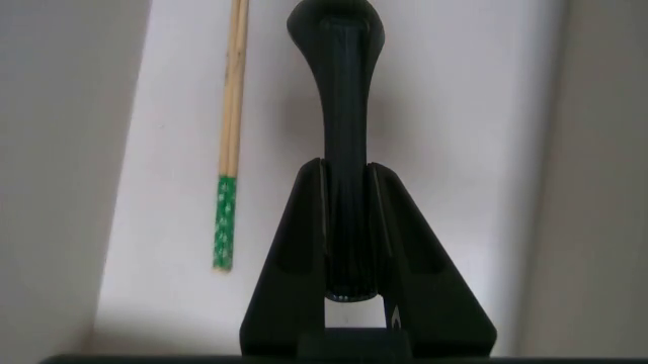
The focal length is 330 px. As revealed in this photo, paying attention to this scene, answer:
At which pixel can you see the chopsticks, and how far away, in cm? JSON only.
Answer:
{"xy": [232, 131], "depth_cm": 27.5}

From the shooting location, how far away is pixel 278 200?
279mm

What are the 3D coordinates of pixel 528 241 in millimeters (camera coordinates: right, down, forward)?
(157, 46, 253)

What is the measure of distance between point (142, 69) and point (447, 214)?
11.04 inches

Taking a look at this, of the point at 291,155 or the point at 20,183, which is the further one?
the point at 291,155

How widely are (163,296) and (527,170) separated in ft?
1.043

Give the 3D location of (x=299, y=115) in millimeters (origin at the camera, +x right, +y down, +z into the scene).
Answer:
(-19, -54, 275)

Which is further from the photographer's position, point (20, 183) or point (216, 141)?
point (216, 141)

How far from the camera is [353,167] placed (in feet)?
0.432

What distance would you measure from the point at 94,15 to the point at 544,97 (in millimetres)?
334

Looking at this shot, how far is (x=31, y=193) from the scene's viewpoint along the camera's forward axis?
0.675 ft

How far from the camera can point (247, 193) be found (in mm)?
278

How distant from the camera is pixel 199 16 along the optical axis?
0.881ft

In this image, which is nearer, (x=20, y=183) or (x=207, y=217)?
(x=20, y=183)

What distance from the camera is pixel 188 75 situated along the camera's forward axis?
0.277 m

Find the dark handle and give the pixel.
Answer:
[342, 61]

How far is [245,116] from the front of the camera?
0.279 metres

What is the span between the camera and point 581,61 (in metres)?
0.222
